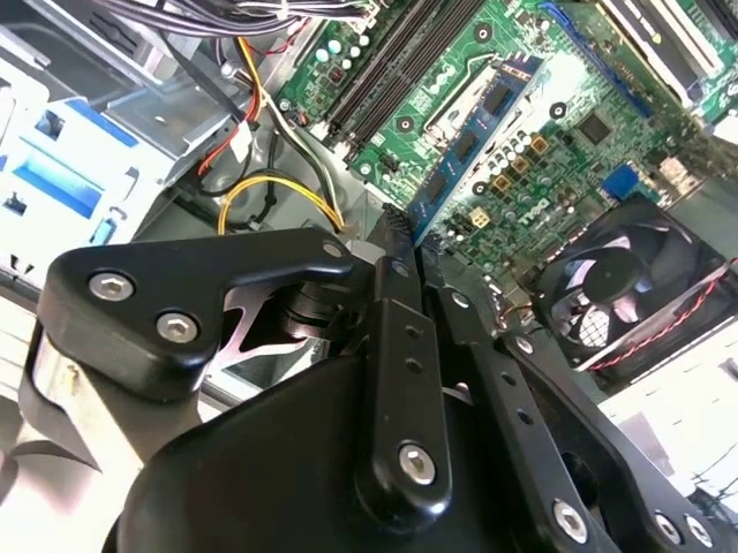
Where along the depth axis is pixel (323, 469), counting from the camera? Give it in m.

around 0.064 m

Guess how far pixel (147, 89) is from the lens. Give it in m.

around 0.216 m

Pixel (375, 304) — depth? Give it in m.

around 0.100 m

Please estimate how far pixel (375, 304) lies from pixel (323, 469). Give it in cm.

around 4.2 cm

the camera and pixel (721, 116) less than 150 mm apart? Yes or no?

no

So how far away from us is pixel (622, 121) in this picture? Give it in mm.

around 315 mm

